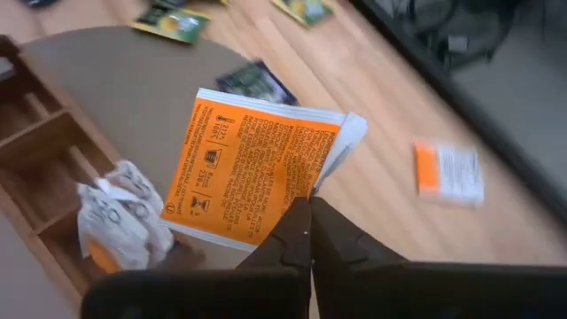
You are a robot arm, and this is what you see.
How far away does the spot at pixel (310, 136) sit from the point where this was shot in meters? Format: JSON
=> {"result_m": 0.117}
I want to know how far the orange-and-white tea sachet located at (258, 168) is from the camera. Measure in meters. Format: JSON
=> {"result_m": 0.120}
Find the distance between the spot at pixel (207, 135) and the camera. Measure in meters. Format: JSON
=> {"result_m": 0.126}
Can you measure the spot at pixel (310, 136) to the orange-and-white tea sachet located at (258, 168) in meters? Format: JSON
=> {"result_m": 0.025}
What distance is the spot at pixel (135, 27) from the camera at in meters? Format: JSON
=> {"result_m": 0.337}
closer one? the spot at pixel (518, 213) / the spot at pixel (546, 84)
Format: JSON
=> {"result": "spot at pixel (518, 213)"}
